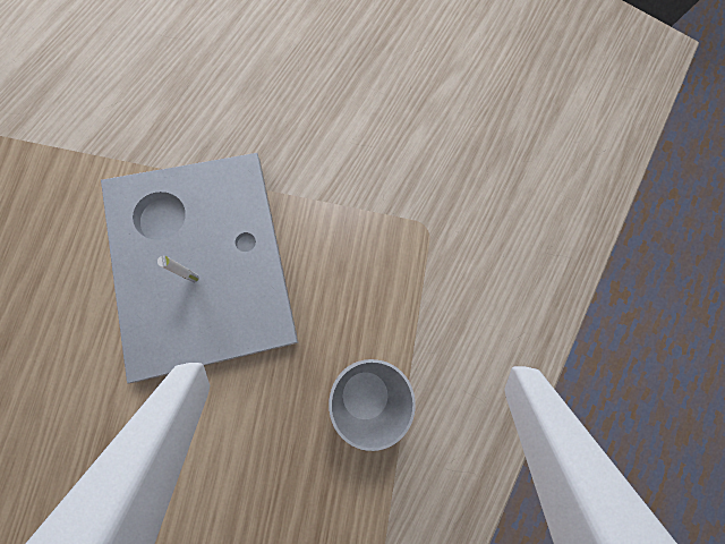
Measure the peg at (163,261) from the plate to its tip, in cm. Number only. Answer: 5
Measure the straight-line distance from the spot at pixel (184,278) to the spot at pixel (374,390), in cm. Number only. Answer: 14
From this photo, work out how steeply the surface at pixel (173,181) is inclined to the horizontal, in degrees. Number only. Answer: 0
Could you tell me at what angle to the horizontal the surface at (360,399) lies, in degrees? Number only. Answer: 0
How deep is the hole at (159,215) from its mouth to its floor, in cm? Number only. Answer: 1
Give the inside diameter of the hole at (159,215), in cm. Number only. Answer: 3
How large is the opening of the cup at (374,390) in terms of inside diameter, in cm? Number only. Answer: 4
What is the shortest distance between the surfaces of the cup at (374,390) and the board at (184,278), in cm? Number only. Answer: 3
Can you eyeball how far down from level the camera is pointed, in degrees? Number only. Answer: 77
